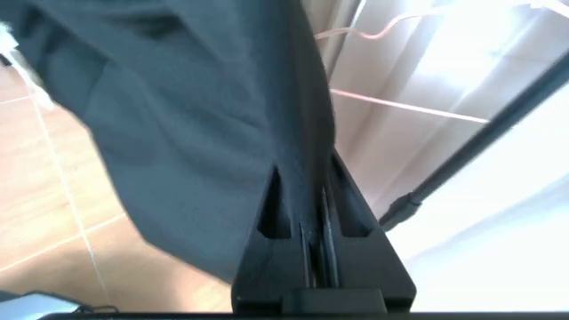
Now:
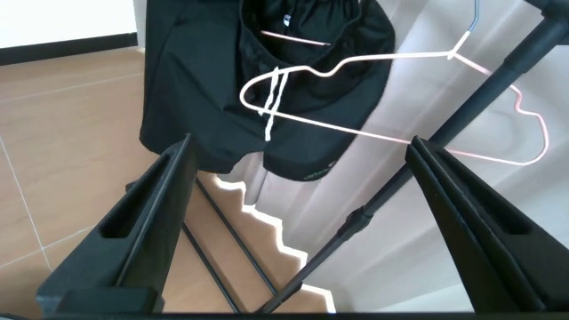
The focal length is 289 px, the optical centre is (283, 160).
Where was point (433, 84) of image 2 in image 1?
[492, 53]
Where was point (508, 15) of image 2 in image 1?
out of view
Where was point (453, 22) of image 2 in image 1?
out of view
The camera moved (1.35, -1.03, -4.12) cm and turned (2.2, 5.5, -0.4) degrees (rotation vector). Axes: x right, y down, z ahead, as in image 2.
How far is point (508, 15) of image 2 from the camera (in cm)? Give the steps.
Match in image 1: out of view, so can't triangulate
Estimated depth ≈ 45.9 cm
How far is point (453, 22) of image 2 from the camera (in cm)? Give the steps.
Match in image 1: out of view, so can't triangulate
Estimated depth ≈ 52.0 cm
